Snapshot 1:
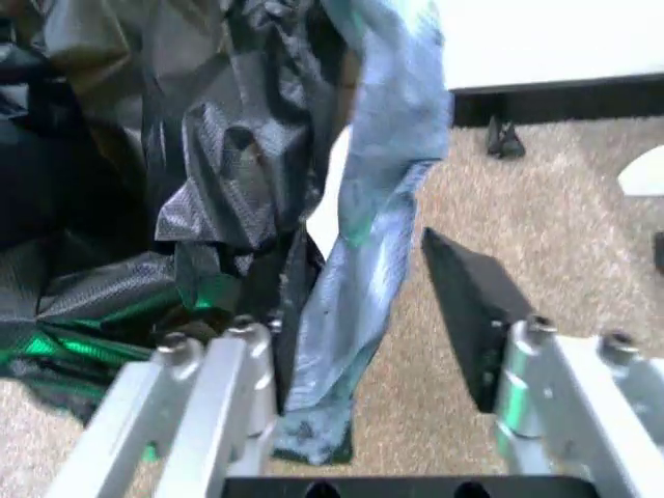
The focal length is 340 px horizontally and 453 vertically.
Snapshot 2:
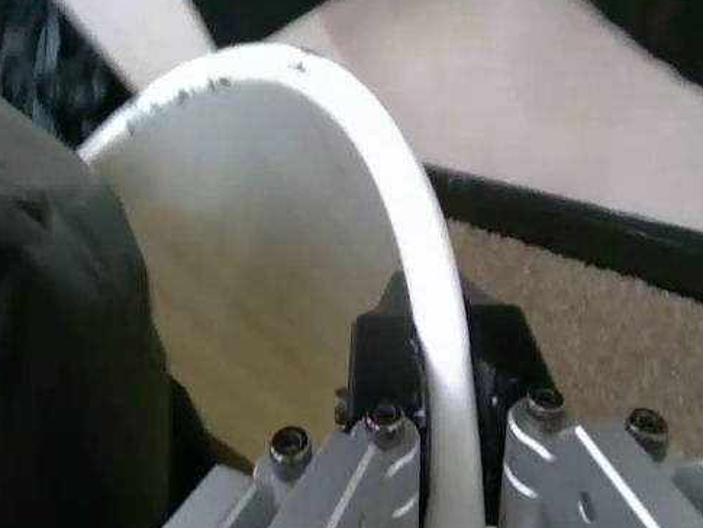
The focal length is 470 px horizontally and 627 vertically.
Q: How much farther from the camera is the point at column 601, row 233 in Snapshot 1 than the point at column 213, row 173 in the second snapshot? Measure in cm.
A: 22.8 centimetres
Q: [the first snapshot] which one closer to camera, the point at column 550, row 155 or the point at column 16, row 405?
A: The point at column 16, row 405
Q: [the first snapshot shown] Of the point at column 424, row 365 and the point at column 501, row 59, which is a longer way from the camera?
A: The point at column 501, row 59
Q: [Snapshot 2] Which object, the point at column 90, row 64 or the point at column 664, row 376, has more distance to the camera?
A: The point at column 90, row 64
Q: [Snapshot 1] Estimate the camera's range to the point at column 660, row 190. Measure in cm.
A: 42.6 centimetres
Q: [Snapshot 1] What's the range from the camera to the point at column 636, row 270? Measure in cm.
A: 39.1 centimetres
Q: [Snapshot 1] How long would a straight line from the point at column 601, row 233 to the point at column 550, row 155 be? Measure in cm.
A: 11.1 centimetres
